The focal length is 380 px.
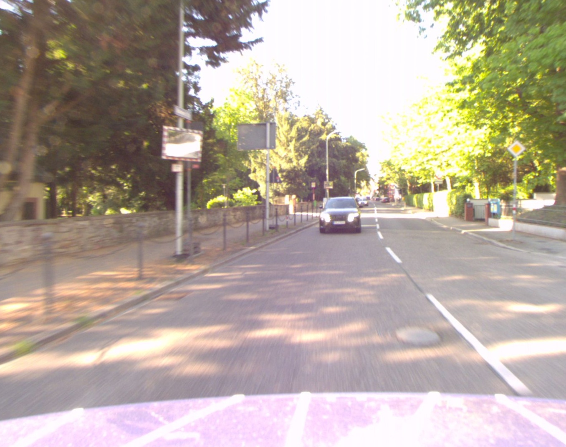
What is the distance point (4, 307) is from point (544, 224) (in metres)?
15.8

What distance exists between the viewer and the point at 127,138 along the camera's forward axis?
16.9 meters

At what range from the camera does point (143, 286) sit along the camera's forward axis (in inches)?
287

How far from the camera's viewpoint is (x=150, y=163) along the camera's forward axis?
1549 cm

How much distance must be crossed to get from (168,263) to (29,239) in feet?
9.87

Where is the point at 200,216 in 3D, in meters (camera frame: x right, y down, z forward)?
(-3.53, -0.33, 16.96)

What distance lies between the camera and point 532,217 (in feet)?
52.6

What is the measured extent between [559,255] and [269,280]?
8328mm

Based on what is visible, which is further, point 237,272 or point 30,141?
point 30,141

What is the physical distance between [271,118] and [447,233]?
4592 cm

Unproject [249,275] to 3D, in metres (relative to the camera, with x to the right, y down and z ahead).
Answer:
(-0.70, 1.12, 8.43)

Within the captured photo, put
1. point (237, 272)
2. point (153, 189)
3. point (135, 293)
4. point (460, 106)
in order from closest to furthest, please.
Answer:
1. point (135, 293)
2. point (237, 272)
3. point (460, 106)
4. point (153, 189)

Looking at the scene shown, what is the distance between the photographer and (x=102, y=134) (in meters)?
12.7

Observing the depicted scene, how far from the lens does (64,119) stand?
35.0 feet

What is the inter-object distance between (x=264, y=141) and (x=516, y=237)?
1103cm

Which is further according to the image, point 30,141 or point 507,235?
point 507,235

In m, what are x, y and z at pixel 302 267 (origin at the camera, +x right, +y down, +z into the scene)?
(0.50, 1.05, 9.29)

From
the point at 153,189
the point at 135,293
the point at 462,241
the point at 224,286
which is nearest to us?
the point at 135,293

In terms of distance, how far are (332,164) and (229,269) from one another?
49248 millimetres

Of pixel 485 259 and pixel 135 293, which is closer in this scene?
pixel 135 293

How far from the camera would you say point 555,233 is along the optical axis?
40.0ft

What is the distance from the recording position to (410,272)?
318 inches

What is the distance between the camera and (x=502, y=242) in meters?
12.7
